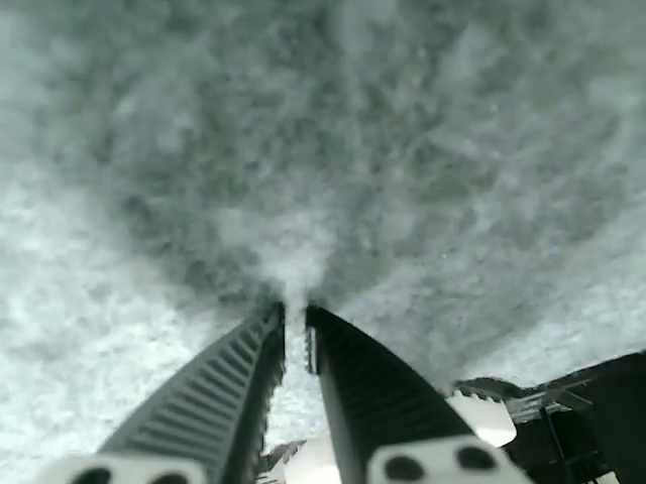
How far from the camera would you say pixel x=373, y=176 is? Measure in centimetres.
10.1 centimetres
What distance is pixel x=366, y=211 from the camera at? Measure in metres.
0.109 metres
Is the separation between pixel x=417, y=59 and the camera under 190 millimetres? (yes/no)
yes
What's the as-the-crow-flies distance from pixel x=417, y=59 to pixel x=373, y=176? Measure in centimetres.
2.7 centimetres
